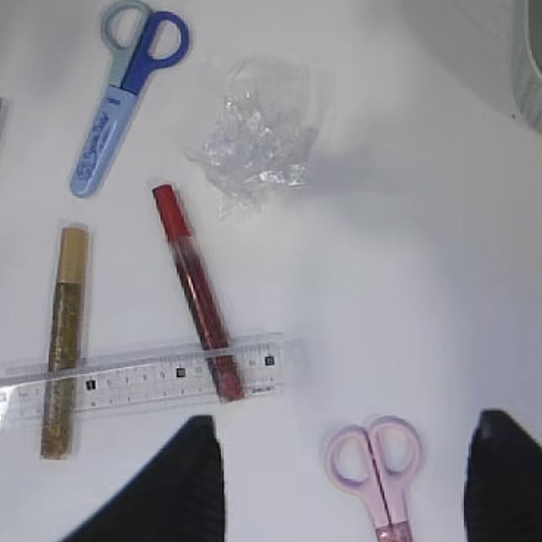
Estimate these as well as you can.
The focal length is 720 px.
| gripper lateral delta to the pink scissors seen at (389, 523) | Right 3.0 centimetres |
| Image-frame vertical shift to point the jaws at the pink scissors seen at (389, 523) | Down |
